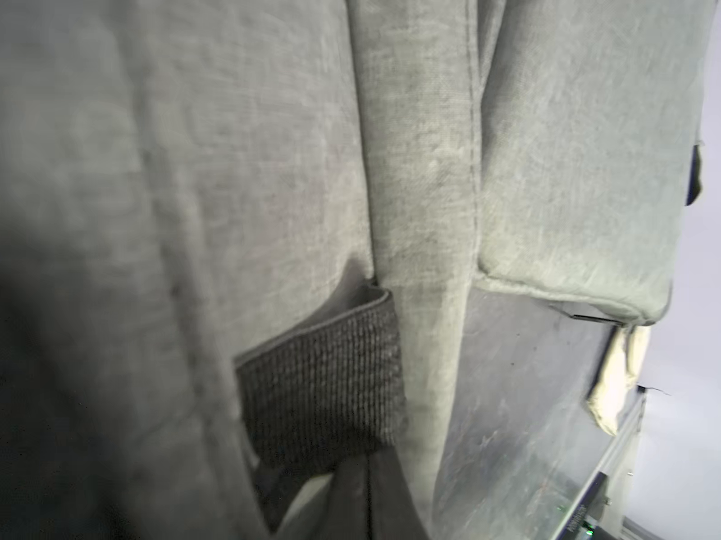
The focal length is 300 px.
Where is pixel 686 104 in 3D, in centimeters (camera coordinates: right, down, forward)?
(19.0, -9.0, 17.6)

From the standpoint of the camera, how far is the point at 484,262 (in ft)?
0.33

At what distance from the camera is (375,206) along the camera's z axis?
8.8 centimetres

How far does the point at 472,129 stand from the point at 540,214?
0.139 feet

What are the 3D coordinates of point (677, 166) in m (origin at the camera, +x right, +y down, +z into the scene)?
(0.190, -0.058, 0.182)

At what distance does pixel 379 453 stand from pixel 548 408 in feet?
0.83

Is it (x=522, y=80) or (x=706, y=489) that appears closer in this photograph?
(x=522, y=80)

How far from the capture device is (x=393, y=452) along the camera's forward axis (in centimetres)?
7.9

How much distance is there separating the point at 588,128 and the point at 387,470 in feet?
0.44

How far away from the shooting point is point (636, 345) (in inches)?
15.56

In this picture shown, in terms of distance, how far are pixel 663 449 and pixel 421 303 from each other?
0.77m

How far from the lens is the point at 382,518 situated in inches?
2.39

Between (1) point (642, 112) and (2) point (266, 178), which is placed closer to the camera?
(2) point (266, 178)

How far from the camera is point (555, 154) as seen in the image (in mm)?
107

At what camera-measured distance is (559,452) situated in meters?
0.30

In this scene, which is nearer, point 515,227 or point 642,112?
point 515,227

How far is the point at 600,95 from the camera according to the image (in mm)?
118

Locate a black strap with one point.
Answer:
(322, 388)
